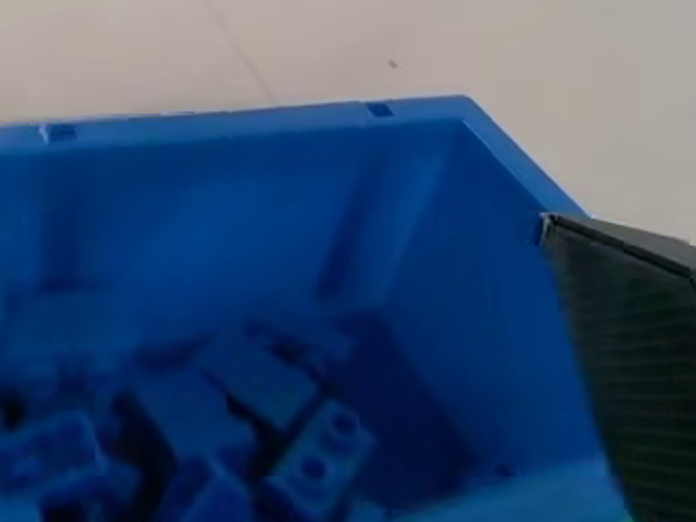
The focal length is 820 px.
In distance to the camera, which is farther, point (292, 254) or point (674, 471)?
point (292, 254)

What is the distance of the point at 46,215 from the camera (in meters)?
0.187

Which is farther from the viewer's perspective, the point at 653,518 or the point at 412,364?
the point at 412,364

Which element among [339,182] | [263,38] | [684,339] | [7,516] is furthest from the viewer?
[263,38]

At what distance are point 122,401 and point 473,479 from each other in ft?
0.332

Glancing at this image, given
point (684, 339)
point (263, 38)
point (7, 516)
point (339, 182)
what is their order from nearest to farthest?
point (684, 339)
point (7, 516)
point (339, 182)
point (263, 38)

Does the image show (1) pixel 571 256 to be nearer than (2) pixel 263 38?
Yes

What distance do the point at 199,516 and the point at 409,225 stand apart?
0.348ft

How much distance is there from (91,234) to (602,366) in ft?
0.455

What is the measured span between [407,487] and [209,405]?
61 millimetres

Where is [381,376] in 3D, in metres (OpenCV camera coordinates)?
(0.009, 0.035, 0.261)

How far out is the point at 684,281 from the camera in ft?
0.261

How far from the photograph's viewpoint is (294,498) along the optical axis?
0.673ft

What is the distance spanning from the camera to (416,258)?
0.257 metres

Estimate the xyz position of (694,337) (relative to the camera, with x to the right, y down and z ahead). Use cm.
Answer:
(3.0, 0.6, 7.8)

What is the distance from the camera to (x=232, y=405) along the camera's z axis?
0.223 meters

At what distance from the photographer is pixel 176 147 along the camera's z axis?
19.1 centimetres

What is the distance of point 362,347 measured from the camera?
10.45 inches

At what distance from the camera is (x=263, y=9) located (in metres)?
0.441

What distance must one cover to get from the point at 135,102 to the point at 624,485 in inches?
11.61

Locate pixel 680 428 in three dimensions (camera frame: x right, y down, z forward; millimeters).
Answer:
(30, 15, 81)

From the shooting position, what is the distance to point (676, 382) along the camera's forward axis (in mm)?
81

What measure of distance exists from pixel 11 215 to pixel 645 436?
0.478ft
